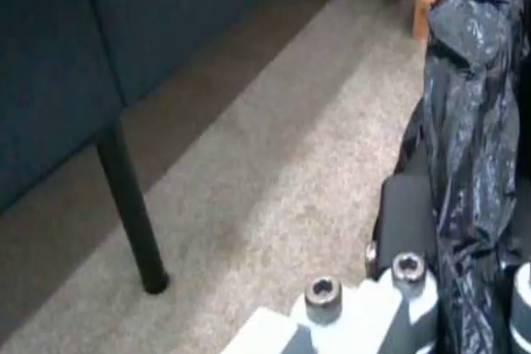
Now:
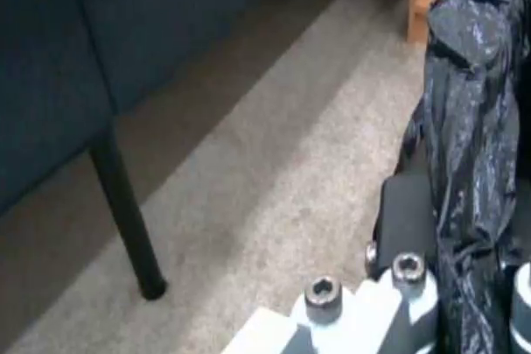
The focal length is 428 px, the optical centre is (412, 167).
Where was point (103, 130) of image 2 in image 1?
[110, 124]
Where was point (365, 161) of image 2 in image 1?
[370, 159]
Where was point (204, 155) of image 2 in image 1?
[207, 147]
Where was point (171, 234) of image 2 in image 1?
[174, 227]
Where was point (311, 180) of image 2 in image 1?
[316, 176]
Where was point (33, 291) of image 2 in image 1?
[33, 281]
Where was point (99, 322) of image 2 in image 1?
[100, 316]
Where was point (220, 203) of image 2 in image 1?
[224, 197]
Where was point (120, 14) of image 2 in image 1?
[130, 5]
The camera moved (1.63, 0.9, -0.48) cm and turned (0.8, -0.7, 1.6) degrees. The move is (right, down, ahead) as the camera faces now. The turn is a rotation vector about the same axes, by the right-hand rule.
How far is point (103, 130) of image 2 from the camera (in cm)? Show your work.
In image 1: (110, 124)
Lens distortion: small, but non-square pixels can throw off triangulation
Estimated depth ≈ 38.6 cm
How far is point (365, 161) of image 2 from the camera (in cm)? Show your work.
In image 1: (370, 159)
Lens distortion: small
With the camera's turn undone = (370, 159) rotated by (-0.8, 0.7, -1.6) degrees = (375, 166)
Shift in x = 375 - 365 = 10 px
Pixels from centre = 375 - 412 = -37 px
Depth = (focal length * move right - pixels from centre * move ahead) / shift = (428 * 1.63 - (-37) * (-0.48)) / 10 = (697.64 - 17.76) / 10 = 679.88 / 10 = 68.0 cm
